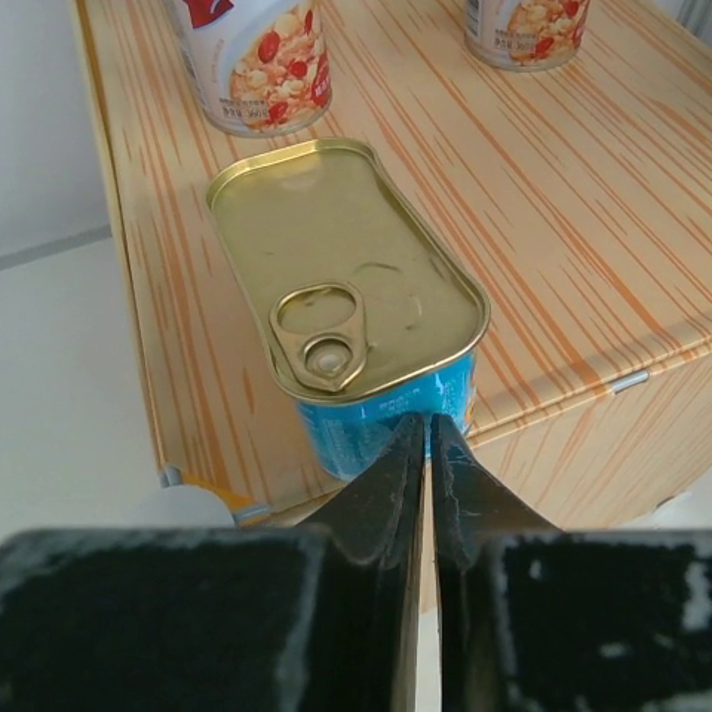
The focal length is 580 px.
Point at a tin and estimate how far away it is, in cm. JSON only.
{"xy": [373, 322], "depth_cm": 13.9}
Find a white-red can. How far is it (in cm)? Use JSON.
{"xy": [524, 36], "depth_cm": 28.5}
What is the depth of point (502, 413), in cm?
18.3
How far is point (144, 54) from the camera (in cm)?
30.5
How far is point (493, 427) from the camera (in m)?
0.182
